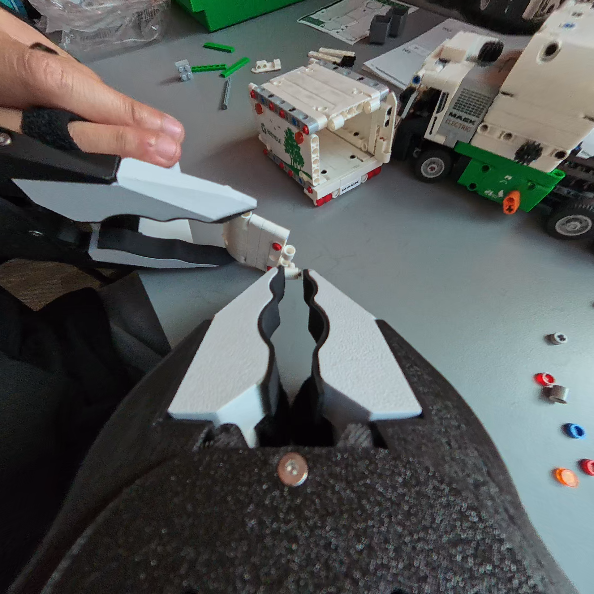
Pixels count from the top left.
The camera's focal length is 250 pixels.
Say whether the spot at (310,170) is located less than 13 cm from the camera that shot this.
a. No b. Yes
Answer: a
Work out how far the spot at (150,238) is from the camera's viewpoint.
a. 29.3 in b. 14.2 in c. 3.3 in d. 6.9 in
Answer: d
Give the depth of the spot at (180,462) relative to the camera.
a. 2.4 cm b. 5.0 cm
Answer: b
